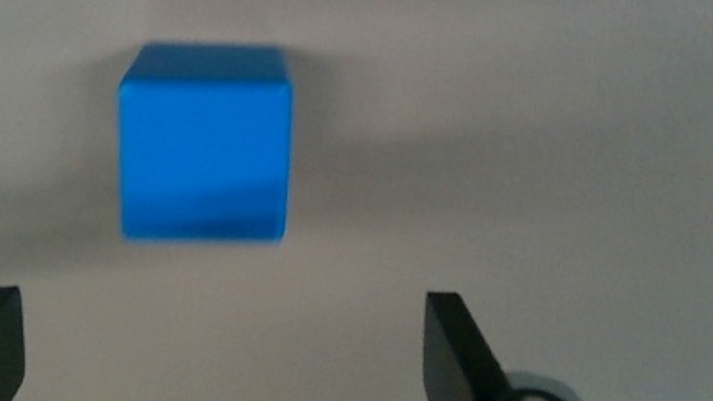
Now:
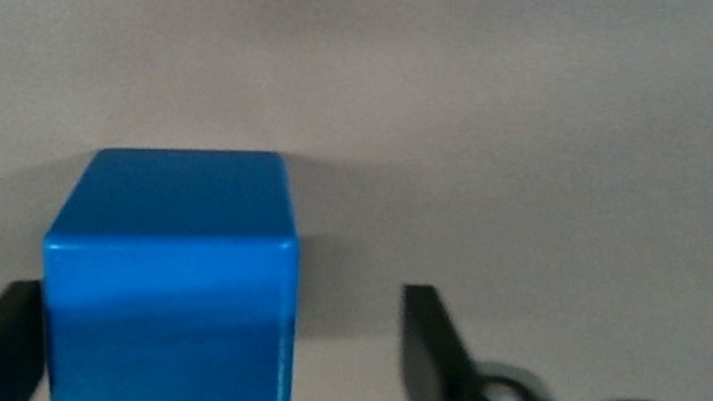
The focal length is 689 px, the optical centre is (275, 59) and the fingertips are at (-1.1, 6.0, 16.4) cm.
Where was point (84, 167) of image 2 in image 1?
[134, 54]
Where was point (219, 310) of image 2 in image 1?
[239, 134]
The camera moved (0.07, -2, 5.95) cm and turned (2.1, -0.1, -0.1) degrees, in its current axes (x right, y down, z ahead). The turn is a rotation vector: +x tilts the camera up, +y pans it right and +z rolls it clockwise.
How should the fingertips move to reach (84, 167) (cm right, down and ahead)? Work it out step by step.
In image 1: (134, 54)
Lens distortion: small
With the camera's turn undone = (134, 54) rotated by (-2.1, 0.1, 0.1) degrees = (135, 79)
Disparity in y = 79 − 167 = -88 px
Pixels from centre = 79 − 59 = 20 px
Depth = (focal length × move down − pixels from centre × move ahead) ÷ disparity = (689 × (-2) − 20 × 5.95) ÷ (-88) = (-1378 − 119) ÷ (-88) = -1497 ÷ (-88) = 17.0 cm
Right of the camera = (x − centre x) × depth ÷ focal length = (84 − 275) × 17.0 ÷ 689 = -4.7 cm
Down from the camera = (y − centre y) × depth ÷ focal length = (167 − 59) × 17.0 ÷ 689 = 2.7 cm
Offset = (right, down, depth) − fingertips = (-4.7, 2.7, 17.0) − (-1.1, 6.0, 16.4) = (-3.6, -3.3, 0.6) cm
Between the fingers? no
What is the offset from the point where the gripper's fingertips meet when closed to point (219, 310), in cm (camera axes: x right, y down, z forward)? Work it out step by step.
In image 1: (239, 134)
Lens distortion: small
With the camera's turn undone = (239, 134) rotated by (-2.1, 0.1, 0.1) degrees = (240, 160)
Disparity in y = 160 − 310 = -150 px
Pixels from centre = 160 − 59 = 101 px
Depth = (focal length × move down − pixels from centre × move ahead) ÷ disparity = (689 × (-2) − 101 × 5.95) ÷ (-150) = (-1378 − 600.95) ÷ (-150) = -1978.95 ÷ (-150) = 13.2 cm
Right of the camera = (x − centre x) × depth ÷ focal length = (219 − 275) × 13.2 ÷ 689 = -1.1 cm
Down from the camera = (y − centre y) × depth ÷ focal length = (310 − 59) × 13.2 ÷ 689 = 4.8 cm
Offset = (right, down, depth) − fingertips = (-1.1, 4.8, 13.2) − (-1.1, 6.0, 16.4) = (0.0, -1.2, -3.2) cm
Between the fingers? maybe
